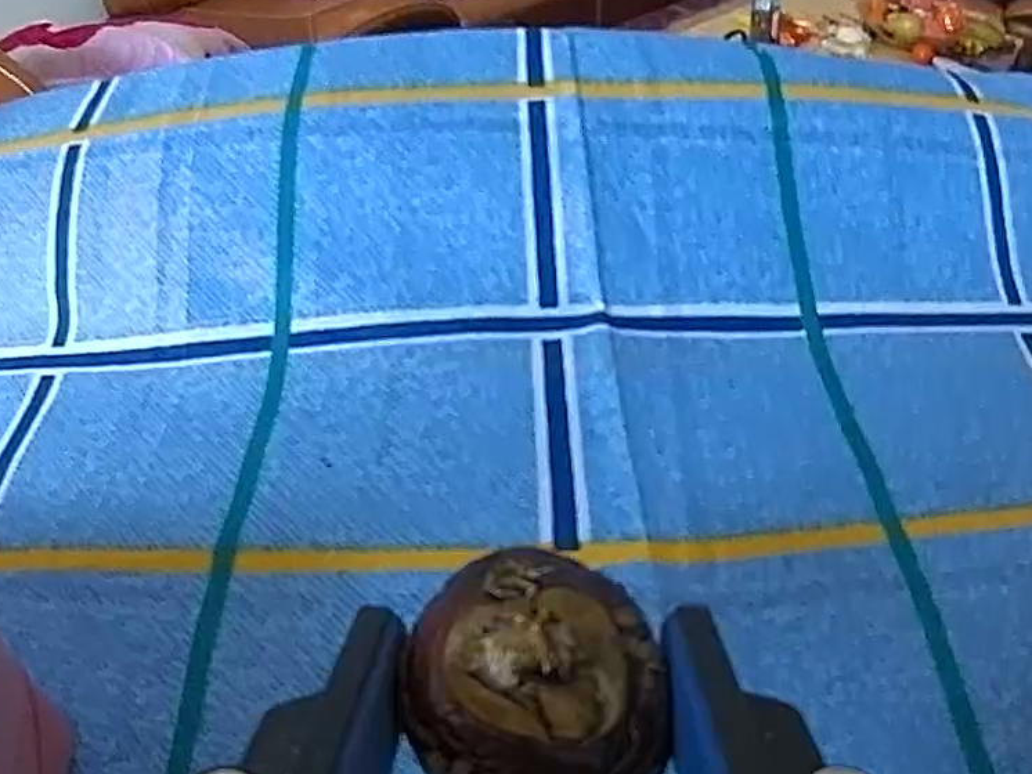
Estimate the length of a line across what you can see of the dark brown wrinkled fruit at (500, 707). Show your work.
Real span ≈ 3.5 cm
Edge pixels: (413, 746), (653, 641)
Apparent span = √((653 − 413)² + (746 − 641)²) = 262 px
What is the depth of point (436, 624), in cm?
11.0
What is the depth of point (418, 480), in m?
0.20
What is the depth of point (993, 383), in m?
0.22
